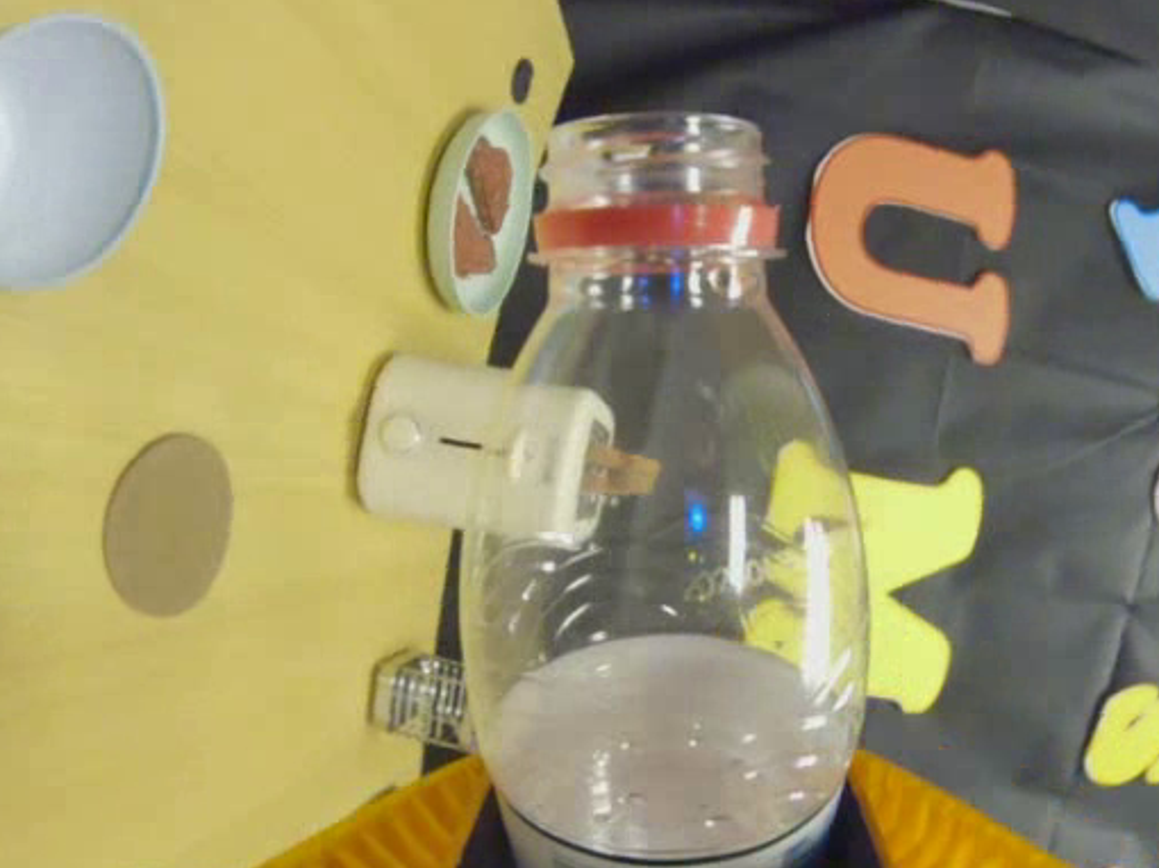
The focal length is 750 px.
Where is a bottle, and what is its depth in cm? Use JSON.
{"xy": [662, 607], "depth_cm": 8.9}
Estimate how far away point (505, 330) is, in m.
0.806
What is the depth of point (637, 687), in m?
0.090
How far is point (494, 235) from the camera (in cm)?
63.6
